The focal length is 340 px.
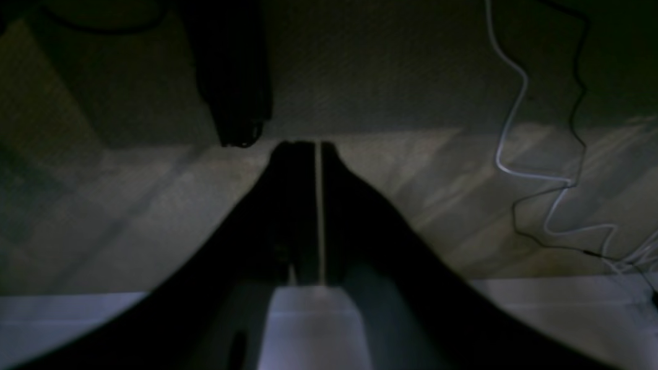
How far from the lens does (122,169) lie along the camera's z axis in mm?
746

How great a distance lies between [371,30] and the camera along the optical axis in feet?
1.77

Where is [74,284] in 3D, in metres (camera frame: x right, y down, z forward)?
(-0.834, 0.328, 1.066)

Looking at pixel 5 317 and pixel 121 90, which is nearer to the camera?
pixel 121 90

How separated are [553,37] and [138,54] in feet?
2.26

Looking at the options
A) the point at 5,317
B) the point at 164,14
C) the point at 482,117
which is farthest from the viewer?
the point at 5,317

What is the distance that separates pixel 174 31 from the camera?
54.7 centimetres

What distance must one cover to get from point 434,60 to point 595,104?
350mm

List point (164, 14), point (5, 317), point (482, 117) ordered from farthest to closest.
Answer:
point (5, 317) → point (482, 117) → point (164, 14)

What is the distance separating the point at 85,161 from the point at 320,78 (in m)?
0.55

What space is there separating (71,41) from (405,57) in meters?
0.55

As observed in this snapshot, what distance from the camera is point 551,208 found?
88.7 cm

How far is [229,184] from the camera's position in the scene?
794 mm

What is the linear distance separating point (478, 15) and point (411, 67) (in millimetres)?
121

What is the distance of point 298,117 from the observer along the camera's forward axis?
2.110ft

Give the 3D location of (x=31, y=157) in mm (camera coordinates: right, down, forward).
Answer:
(-643, -59, 705)

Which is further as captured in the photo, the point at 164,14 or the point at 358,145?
the point at 358,145

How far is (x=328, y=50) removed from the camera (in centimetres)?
55.6

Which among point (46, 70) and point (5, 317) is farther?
point (5, 317)

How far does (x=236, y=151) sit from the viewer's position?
72.5cm

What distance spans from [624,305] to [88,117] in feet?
5.37

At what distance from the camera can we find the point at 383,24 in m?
0.54

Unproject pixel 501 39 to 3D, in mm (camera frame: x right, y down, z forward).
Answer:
(279, -237, 566)
